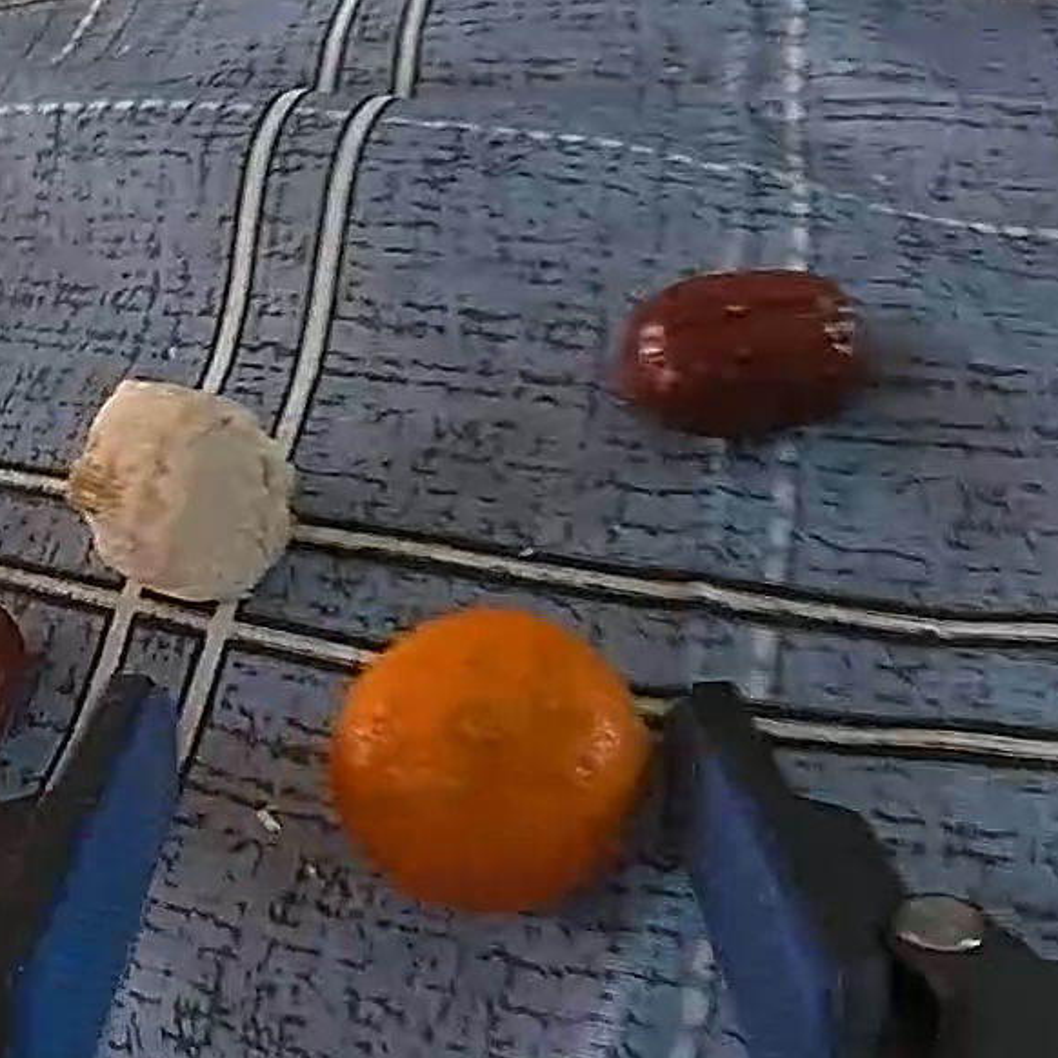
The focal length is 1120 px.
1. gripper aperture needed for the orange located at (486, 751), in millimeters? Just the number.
32
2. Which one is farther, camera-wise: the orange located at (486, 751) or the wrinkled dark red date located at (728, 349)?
wrinkled dark red date
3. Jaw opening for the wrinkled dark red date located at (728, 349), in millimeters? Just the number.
22
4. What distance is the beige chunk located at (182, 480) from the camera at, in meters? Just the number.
0.131
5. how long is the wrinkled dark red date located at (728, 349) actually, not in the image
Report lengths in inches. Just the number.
1.3
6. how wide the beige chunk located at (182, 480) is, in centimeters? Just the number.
2.9
